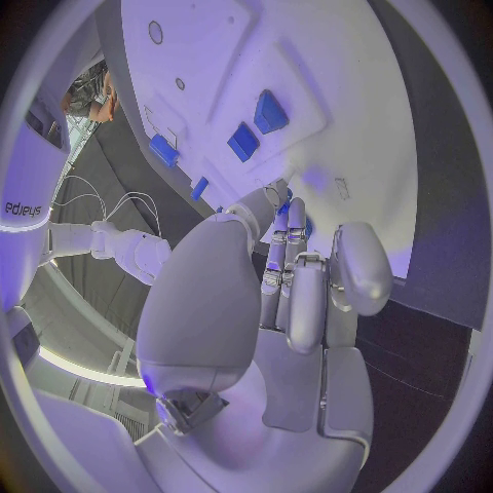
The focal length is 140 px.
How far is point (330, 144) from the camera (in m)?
0.079
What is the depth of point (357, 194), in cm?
9.2
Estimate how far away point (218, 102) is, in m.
0.099
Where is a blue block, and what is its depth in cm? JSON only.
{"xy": [243, 141], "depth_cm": 10.2}
